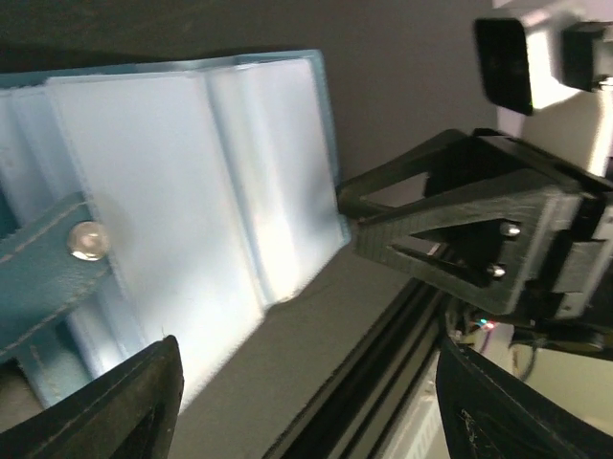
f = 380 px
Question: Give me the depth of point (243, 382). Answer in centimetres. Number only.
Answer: 16.0

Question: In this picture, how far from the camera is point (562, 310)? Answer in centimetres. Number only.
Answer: 16.6

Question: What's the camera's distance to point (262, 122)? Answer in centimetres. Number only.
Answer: 14.9

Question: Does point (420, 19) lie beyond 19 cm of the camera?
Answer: yes

